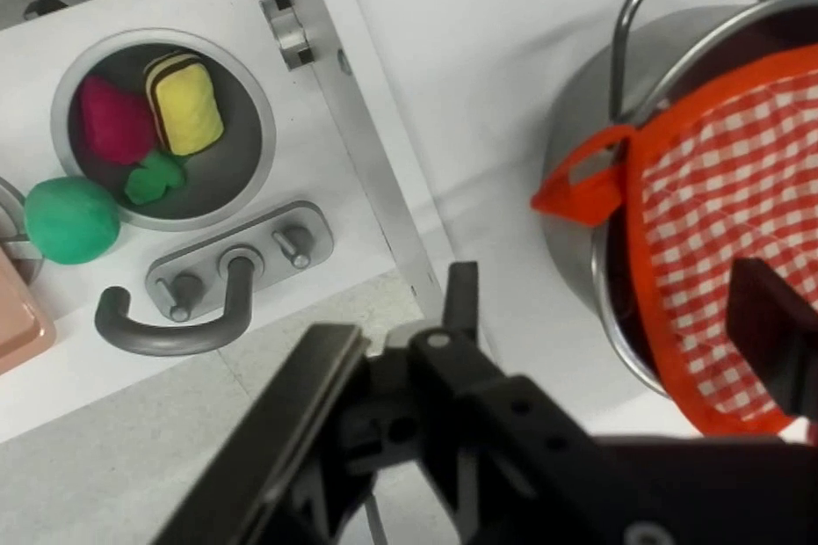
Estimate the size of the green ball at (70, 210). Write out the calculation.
Physical size: about 6.5 cm
Opposite edges: (66, 178), (78, 263)
Size in the image = sqrt((78 - 66)^2 + (263 - 178)^2) = 86 px
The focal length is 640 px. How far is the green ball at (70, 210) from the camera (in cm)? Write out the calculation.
Distance = focal length * physical size / size in the image = 640 * 6.5 / 86 = 48.4 cm
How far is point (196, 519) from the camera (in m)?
0.074
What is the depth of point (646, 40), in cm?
18.7
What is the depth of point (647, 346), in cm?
18.7
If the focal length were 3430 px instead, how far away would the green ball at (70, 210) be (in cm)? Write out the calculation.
Distance = focal length * physical size / size in the image = 3430 * 6.5 / 86 = 259.2 cm
